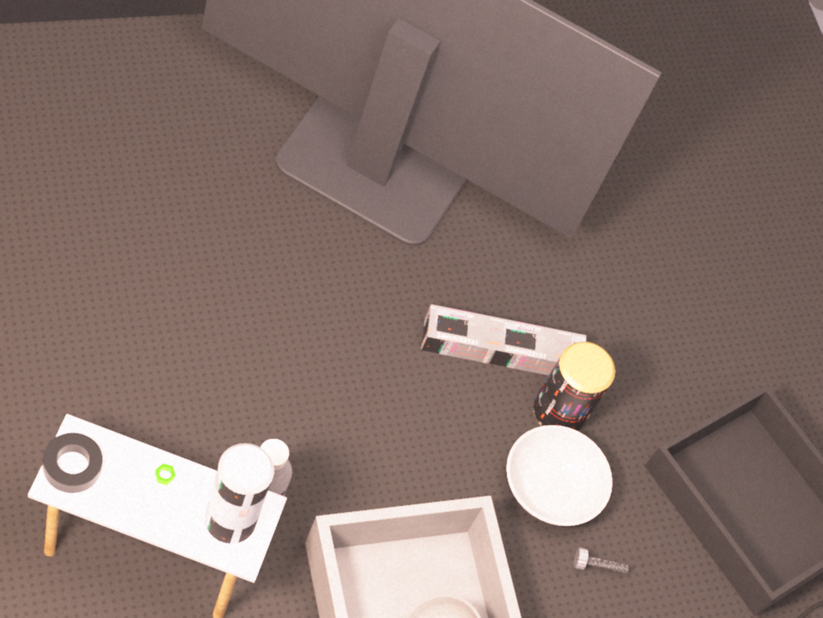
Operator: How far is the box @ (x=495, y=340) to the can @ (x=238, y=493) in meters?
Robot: 0.53
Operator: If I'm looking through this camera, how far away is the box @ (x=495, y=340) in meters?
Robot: 2.10
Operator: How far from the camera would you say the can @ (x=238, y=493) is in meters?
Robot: 1.66
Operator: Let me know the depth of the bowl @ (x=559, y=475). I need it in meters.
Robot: 2.06
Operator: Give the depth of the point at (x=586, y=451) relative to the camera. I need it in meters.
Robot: 2.06
